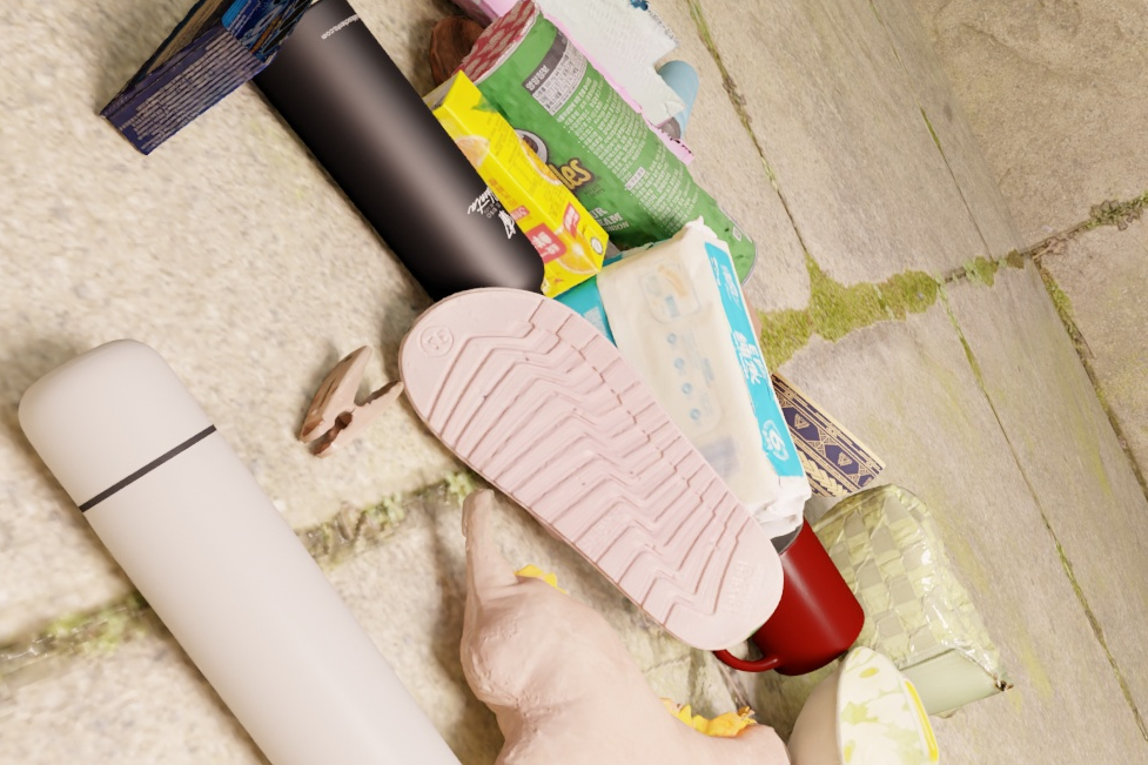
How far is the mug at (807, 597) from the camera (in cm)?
70.8
